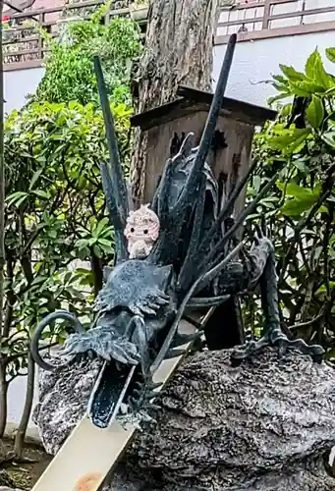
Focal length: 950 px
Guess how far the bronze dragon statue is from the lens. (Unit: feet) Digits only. 4.9
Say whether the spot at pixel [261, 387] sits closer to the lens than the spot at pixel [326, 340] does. Yes.
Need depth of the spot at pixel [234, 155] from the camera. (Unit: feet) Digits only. 5.6
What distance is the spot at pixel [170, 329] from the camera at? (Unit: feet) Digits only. 4.8
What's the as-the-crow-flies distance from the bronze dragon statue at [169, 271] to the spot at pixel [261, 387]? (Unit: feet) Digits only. 0.9
